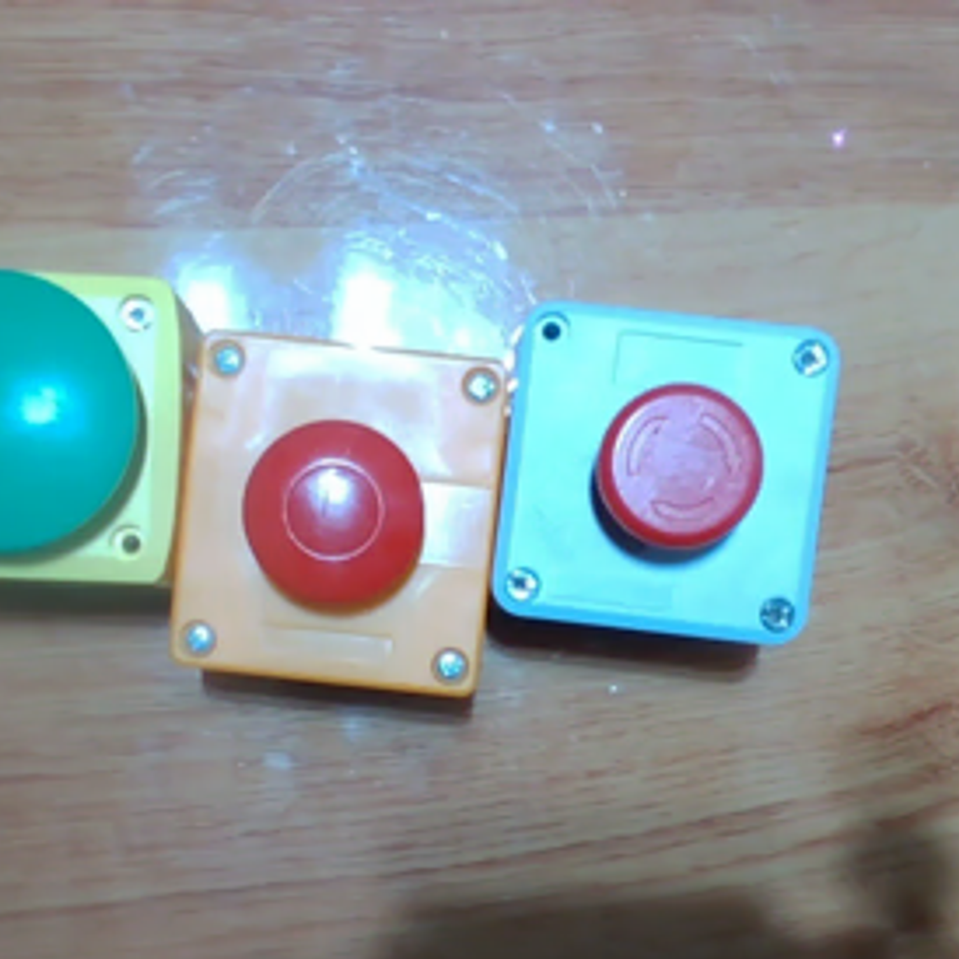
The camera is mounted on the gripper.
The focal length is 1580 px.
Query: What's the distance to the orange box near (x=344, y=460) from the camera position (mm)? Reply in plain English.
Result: The orange box near (x=344, y=460) appears at a camera distance of 342mm.
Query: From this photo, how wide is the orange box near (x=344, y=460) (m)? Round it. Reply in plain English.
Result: The width of the orange box near (x=344, y=460) is 0.07m.
